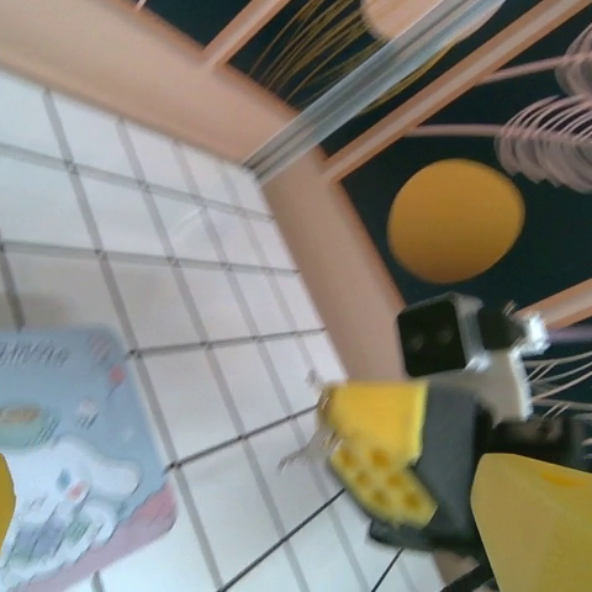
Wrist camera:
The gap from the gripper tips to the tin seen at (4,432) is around 0.178 meters.
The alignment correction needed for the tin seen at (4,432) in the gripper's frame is 0.112 meters left and 0.086 meters down.
